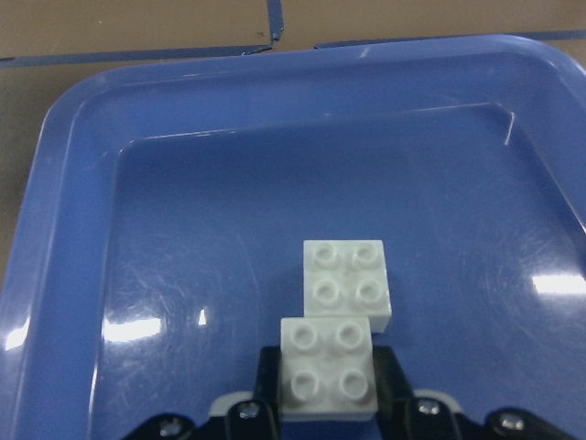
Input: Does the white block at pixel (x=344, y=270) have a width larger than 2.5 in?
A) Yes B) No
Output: B)
